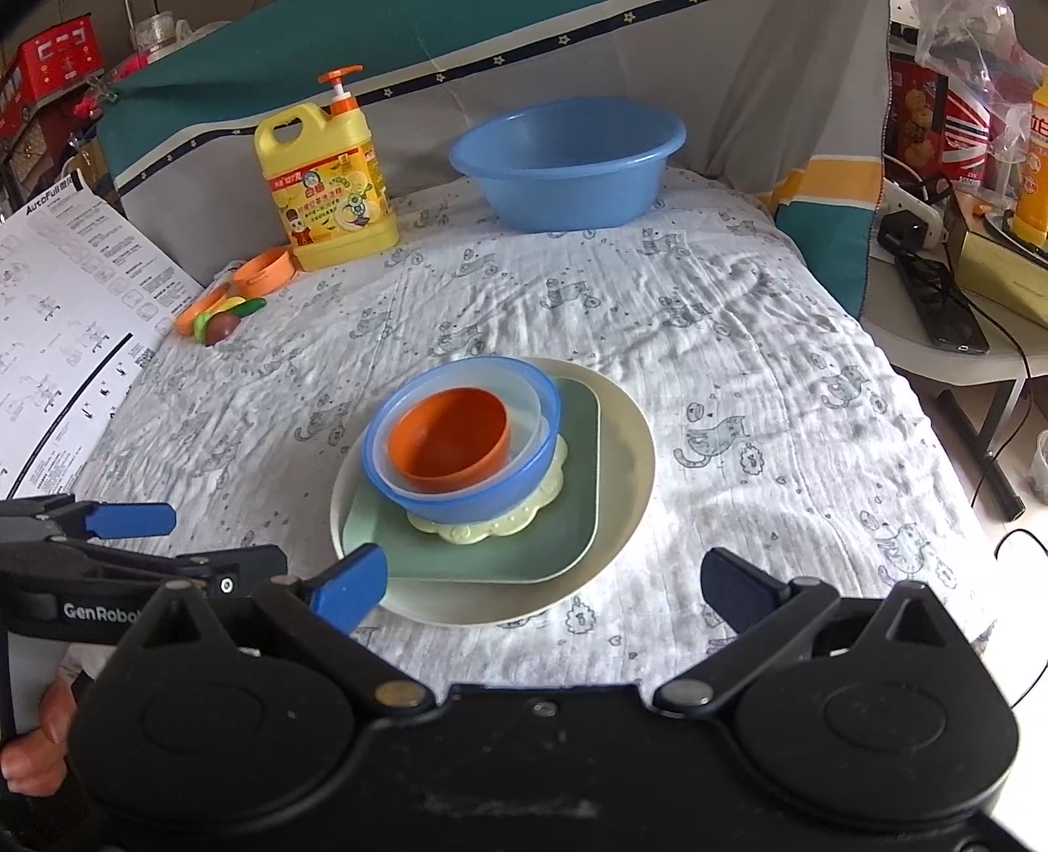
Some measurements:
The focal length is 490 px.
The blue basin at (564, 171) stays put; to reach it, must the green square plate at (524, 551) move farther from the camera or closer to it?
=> Farther.
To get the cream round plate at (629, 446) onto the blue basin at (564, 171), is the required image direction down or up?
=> Up.
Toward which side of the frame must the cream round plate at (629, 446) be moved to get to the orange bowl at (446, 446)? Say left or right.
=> Left.
